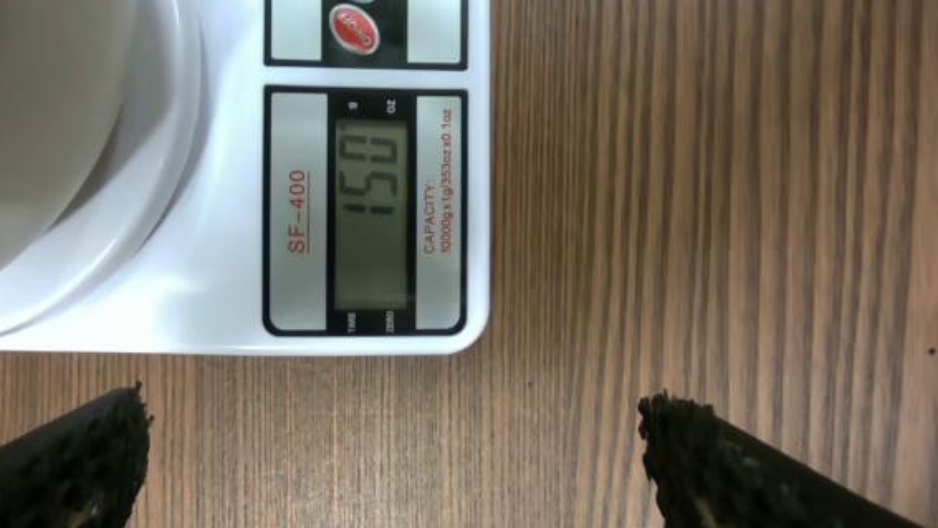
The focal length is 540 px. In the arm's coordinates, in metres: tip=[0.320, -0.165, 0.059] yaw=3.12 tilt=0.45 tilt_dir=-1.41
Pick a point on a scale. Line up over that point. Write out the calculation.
Scale: pixel (270, 230)
Spot straight below the gripper: (423, 351)
Offset right in the image ≈ -0.042 m
Offset up in the image ≈ 0.032 m
Image right, in the arm's axes = (cos(yaw), sin(yaw)) = (cos(3.12), sin(3.12)) = (-1.000, 0.022)
Image up, in the arm's axes = (-sin(yaw), cos(yaw)) = (-0.022, -1.000)
Move = offset right · image right + offset up · image up = -0.042 · (-1.000, 0.022) + 0.032 · (-0.022, -1.000) = (0.041, -0.033) m
Goal = tip + move = (0.320, -0.165) + (0.041, -0.033) = (0.361, -0.198) m
Length of the move = √(0.041² + (-0.033)²) = 0.053 m
Lined up to begin with (within 0.02 m)? 0.053 ≥ 0.02, so no
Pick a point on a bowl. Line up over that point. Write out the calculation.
Bowl: pixel (20, 113)
Spot straight below the gripper: (423, 351)
Offset right in the image ≈ -0.054 m
Offset up in the image ≈ 0.050 m
Image right, in the arm's axes = (cos(yaw), sin(yaw)) = (cos(3.12), sin(3.12)) = (-1.000, 0.022)
Image up, in the arm's axes = (-sin(yaw), cos(yaw)) = (-0.022, -1.000)
Move = offset right · image right + offset up · image up = -0.054 · (-1.000, 0.022) + 0.050 · (-0.022, -1.000) = (0.053, -0.051) m
Goal = tip + move = (0.320, -0.165) + (0.053, -0.051) = (0.373, -0.216) m
Length of the move = √(0.053² + (-0.051)²) = 0.074 m
Lined up to begin with (within 0.02 m)? 0.074 ≥ 0.02, so no
